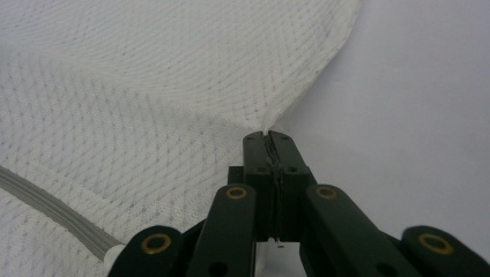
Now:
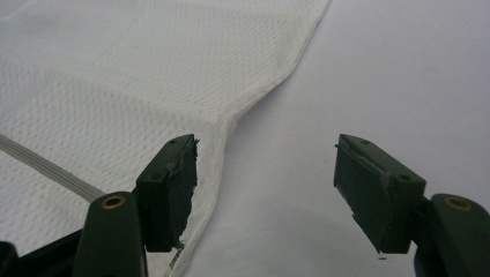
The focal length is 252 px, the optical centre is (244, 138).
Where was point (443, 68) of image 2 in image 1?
[431, 18]
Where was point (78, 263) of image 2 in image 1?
on the gripper
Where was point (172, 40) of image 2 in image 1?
out of view
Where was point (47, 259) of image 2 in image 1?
on the gripper
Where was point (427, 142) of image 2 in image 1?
[404, 106]
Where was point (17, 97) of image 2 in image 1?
out of view
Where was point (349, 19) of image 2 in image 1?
out of view
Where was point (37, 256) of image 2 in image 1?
on the gripper
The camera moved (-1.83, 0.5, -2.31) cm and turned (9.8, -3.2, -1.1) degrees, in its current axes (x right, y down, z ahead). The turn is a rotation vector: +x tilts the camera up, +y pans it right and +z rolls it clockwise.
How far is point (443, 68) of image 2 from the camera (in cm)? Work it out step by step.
Same point in image 1: (431, 18)
Lens distortion: small
Without the rotation = (431, 18) rotated by (-9.8, 3.2, 1.1) degrees = (443, 67)
Shift in y = 67 - 68 = -1 px, too small to triangulate
Estimated depth ~ 18.8 cm
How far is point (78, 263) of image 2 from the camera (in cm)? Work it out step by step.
Same point in image 1: it moves with the camera, so can't triangulate
Estimated depth ~ 5.0 cm
